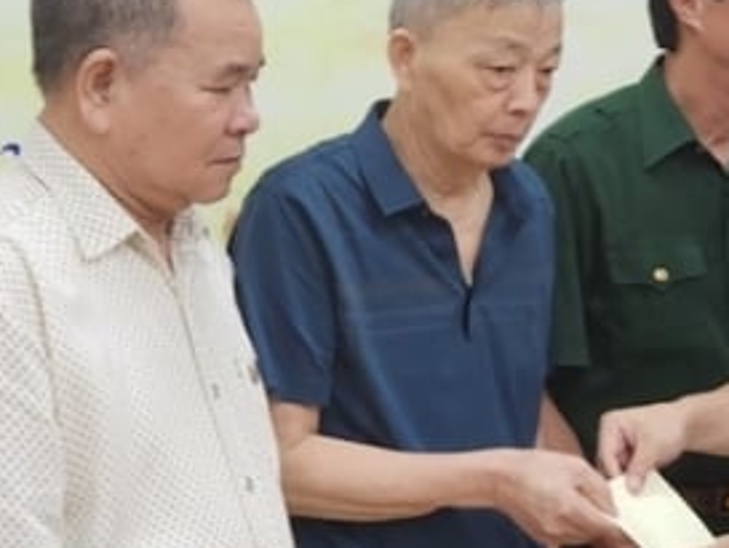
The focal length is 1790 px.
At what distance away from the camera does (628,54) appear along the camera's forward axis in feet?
12.3

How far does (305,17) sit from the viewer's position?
10.2ft

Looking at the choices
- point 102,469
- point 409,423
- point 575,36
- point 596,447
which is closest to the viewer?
point 102,469

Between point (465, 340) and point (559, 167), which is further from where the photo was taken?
point (559, 167)

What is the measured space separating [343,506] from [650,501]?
1.28ft

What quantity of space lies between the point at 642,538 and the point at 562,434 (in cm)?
38

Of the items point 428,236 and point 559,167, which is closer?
point 428,236

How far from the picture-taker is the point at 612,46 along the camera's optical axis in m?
3.71

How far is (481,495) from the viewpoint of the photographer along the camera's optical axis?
6.07ft

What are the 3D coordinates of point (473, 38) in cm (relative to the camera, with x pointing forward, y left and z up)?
(192, -12, 25)

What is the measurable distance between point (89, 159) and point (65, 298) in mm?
151

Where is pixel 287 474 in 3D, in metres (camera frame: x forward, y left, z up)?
(1.86, 0.08, -0.21)

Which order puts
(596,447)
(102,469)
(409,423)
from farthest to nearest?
1. (596,447)
2. (409,423)
3. (102,469)

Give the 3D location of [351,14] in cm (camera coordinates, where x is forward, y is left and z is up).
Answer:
(316, 2, 46)

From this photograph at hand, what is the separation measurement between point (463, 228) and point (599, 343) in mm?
432

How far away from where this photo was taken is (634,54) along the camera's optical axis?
12.3 ft

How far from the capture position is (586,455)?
7.77 ft

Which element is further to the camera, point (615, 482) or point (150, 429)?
point (615, 482)

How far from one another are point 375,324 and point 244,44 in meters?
0.43

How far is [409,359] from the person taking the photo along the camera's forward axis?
1933mm

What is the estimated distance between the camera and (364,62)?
3.18 metres

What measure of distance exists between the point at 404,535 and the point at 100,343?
54 centimetres

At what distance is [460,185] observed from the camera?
2.01m
